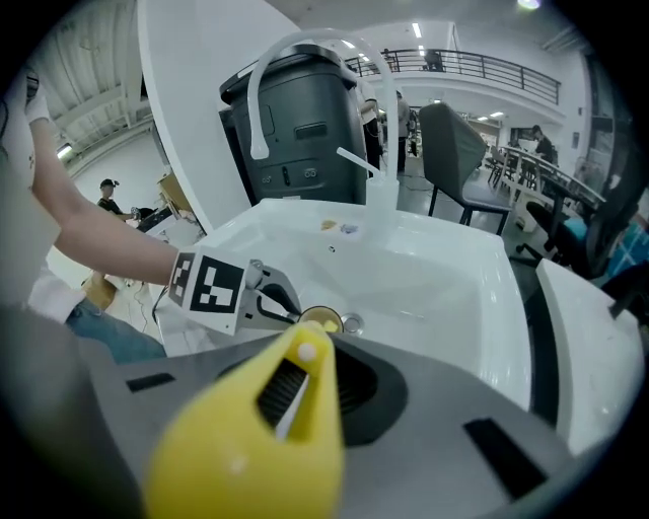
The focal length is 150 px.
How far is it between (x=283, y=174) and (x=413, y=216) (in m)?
0.553

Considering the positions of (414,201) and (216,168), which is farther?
(414,201)

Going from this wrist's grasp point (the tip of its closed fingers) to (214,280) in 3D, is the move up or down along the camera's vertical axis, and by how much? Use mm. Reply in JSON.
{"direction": "up", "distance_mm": 32}

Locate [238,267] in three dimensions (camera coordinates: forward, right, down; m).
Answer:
(0.155, -0.085, 0.009)

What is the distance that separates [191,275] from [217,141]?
72.8 centimetres

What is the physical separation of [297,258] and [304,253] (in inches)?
1.16

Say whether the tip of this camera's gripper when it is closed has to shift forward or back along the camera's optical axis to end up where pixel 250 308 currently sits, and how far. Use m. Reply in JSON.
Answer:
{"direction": "forward", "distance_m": 0.088}

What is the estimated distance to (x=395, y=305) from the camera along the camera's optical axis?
1.018 feet

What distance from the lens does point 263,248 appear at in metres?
0.449

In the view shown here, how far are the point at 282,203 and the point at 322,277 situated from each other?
10.79 inches

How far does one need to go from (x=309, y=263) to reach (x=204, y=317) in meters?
0.309

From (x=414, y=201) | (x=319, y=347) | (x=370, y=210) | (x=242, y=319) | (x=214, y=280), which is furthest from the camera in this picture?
(x=414, y=201)

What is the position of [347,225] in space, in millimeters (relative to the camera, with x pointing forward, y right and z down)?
(345, 69, -77)

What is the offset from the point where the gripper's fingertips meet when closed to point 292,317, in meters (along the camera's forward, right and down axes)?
(0.144, -0.035, 0.048)

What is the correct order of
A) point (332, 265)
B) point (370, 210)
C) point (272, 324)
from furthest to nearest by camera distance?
point (332, 265), point (370, 210), point (272, 324)

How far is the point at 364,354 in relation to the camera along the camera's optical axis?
7.2 centimetres

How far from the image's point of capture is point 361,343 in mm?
83

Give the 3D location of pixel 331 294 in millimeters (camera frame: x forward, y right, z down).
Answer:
(397, 36, 95)

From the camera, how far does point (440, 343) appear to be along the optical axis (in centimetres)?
19.3

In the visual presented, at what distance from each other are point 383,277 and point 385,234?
0.088m

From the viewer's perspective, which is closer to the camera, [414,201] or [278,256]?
[278,256]

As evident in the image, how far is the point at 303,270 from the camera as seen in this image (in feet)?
1.401

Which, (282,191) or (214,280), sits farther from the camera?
(282,191)

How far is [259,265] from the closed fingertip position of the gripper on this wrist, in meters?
0.126

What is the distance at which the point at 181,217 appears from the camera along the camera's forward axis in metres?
0.741

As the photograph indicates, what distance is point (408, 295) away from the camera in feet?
0.929

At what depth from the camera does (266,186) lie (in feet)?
2.237
